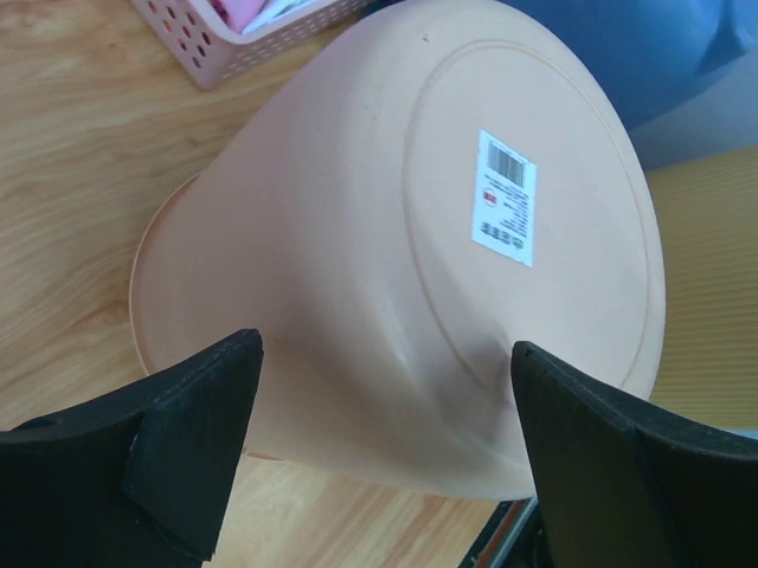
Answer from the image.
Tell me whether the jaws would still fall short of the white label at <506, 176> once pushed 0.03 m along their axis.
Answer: Yes
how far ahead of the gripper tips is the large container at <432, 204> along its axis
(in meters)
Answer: 0.031
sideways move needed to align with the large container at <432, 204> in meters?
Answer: 0.014 right
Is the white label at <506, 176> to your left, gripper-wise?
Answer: No
